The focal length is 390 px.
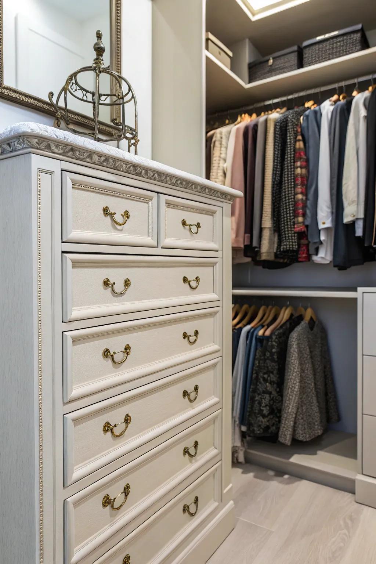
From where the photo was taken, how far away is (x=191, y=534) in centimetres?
127

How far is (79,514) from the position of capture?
2.92 ft

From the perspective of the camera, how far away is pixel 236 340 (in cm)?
210

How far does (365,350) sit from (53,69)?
5.36ft

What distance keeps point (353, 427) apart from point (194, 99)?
1.95 meters

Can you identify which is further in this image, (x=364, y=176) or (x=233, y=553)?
(x=364, y=176)

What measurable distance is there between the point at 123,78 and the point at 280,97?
51.6 inches

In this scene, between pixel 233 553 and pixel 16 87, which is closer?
pixel 16 87

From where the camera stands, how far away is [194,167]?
1.65 meters

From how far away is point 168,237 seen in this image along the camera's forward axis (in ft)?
3.82

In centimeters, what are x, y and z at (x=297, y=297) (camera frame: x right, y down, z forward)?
(67, 10, 238)

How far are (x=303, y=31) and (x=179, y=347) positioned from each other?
6.50 ft

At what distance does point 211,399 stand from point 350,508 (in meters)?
0.88

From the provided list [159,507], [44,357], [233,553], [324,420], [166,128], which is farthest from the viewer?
[324,420]

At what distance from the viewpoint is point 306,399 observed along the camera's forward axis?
1.96 m

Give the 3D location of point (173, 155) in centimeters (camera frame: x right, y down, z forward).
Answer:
(-6, -56, 171)

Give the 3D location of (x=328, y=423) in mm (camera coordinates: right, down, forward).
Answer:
(815, 819, 2244)

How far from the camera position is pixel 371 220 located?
1724mm

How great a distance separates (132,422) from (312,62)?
1.93 meters

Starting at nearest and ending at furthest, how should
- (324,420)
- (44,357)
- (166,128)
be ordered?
(44,357), (166,128), (324,420)

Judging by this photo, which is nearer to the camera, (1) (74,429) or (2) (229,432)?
(1) (74,429)

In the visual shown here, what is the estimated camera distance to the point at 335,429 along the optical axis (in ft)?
7.48

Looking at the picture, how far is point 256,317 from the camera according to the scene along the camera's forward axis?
7.53 ft
